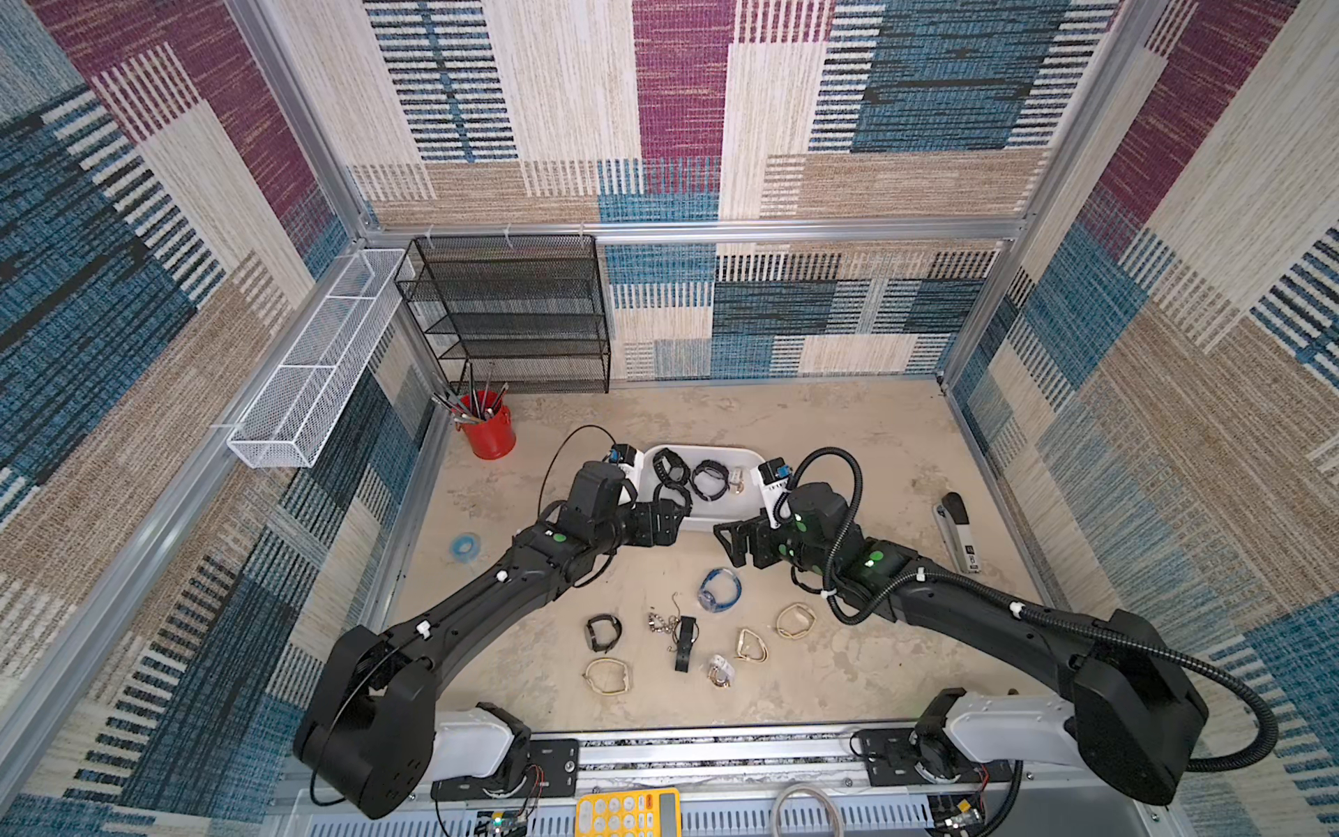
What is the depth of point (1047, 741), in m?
0.517
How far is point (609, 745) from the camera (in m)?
0.784
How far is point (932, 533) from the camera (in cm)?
98.6
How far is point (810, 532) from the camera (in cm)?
64.5
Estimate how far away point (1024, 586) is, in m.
0.928
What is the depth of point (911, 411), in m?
1.192
